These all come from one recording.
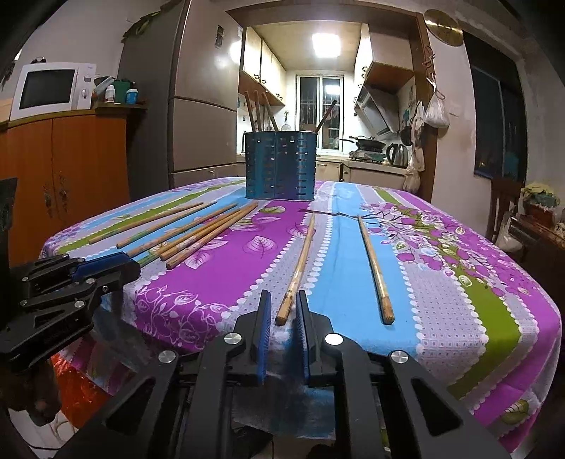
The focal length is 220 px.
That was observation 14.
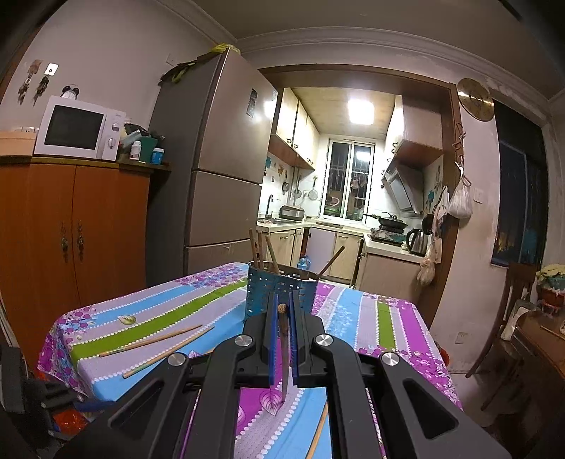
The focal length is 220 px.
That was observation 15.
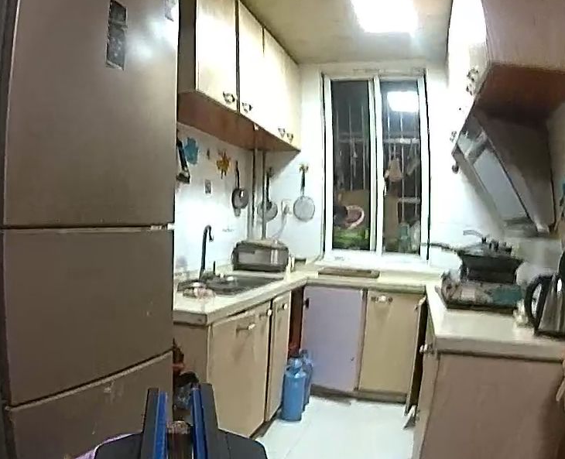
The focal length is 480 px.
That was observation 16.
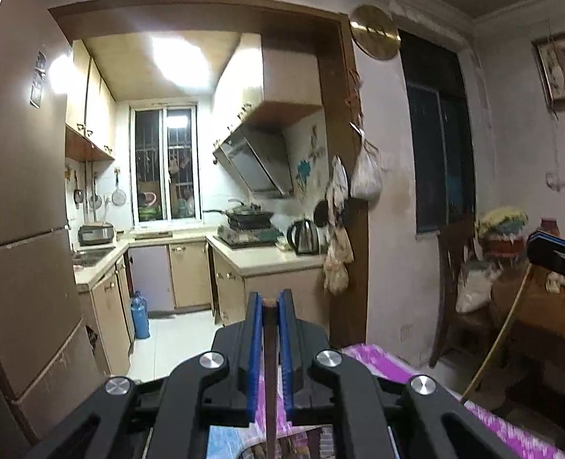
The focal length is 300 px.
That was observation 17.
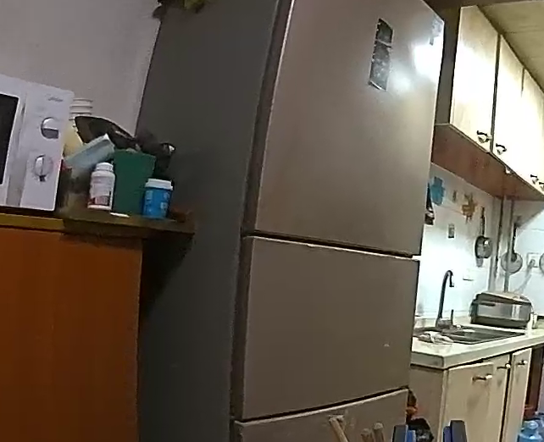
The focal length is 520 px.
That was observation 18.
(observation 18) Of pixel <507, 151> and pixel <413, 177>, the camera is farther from pixel <507, 151>.
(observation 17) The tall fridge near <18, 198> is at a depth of 548 millimetres.
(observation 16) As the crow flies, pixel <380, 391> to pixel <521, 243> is 1304 millimetres.
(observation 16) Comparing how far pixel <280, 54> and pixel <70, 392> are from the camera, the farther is pixel <280, 54>.
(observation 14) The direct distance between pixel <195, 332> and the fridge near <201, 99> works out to 1110 millimetres.
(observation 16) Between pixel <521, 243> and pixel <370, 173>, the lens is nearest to pixel <521, 243>.
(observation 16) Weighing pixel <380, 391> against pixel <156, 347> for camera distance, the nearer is pixel <156, 347>.
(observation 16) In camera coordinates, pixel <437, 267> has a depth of 3240 millimetres.
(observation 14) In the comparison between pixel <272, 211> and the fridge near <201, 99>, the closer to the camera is pixel <272, 211>.
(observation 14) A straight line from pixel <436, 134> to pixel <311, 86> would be 2731 millimetres long.
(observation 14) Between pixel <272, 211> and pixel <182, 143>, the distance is 759 millimetres.
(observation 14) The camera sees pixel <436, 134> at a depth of 1016 millimetres.
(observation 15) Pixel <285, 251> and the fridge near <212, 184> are 1433 millimetres apart.
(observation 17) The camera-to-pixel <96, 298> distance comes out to 1352 millimetres.
